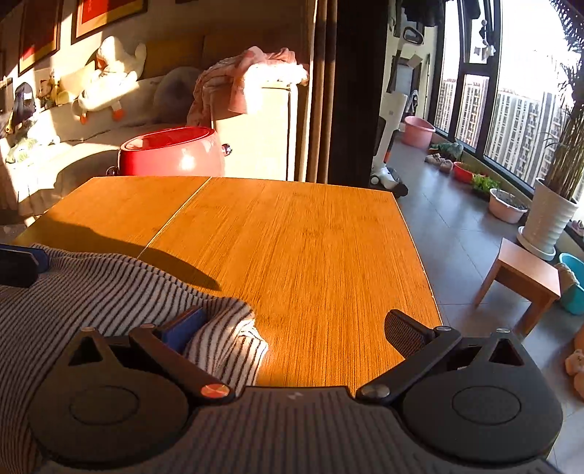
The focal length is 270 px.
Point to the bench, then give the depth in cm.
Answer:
[292,237], 26.9 cm

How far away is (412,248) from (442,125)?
3.689 meters

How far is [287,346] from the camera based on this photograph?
0.168 metres

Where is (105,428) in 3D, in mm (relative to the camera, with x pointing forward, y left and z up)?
(36, 39, -37)

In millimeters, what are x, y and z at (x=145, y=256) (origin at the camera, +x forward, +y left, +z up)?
(234, 144, -9)

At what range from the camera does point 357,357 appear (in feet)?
0.530

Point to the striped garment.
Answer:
(91, 291)

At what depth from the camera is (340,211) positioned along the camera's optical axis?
0.318 m

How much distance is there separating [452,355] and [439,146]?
3.287 metres

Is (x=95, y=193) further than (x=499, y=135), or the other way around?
(x=499, y=135)

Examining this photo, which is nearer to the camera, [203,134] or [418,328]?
[418,328]

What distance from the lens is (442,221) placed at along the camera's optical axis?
4.787 feet

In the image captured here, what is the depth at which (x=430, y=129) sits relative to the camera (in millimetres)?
2818

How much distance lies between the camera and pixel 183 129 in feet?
1.952

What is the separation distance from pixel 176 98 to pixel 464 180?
7.491ft

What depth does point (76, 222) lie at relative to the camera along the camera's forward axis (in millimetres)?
281

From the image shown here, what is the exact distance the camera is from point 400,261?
9.65 inches

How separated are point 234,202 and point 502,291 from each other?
4.079 ft

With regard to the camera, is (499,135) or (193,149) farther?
(499,135)
